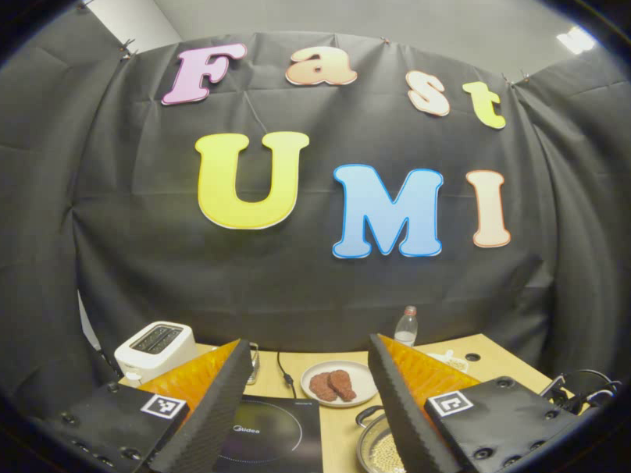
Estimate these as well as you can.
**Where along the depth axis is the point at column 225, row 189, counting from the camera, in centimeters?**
66.0 cm.

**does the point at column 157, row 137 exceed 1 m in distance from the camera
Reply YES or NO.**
NO.

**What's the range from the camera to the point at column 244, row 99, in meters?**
0.657 m.

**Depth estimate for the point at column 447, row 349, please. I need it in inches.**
26.3 in.

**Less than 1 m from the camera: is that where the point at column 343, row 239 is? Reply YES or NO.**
YES.

